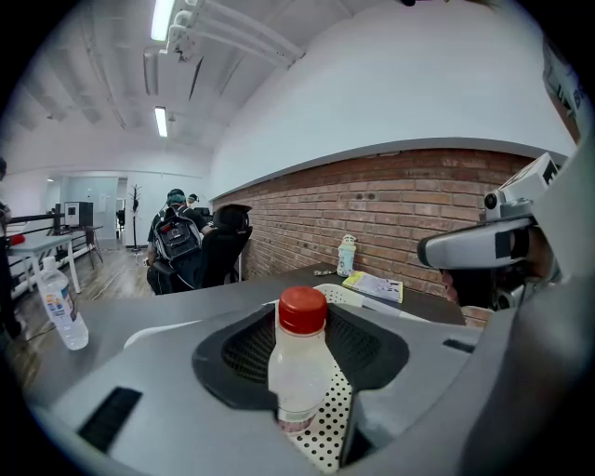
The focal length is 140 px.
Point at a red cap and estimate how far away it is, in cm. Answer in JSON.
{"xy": [302, 306], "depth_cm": 8.3}
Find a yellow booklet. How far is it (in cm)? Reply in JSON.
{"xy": [360, 282], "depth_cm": 62.2}
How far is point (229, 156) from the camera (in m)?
2.230
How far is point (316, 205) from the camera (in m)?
0.993
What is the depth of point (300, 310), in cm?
8.0
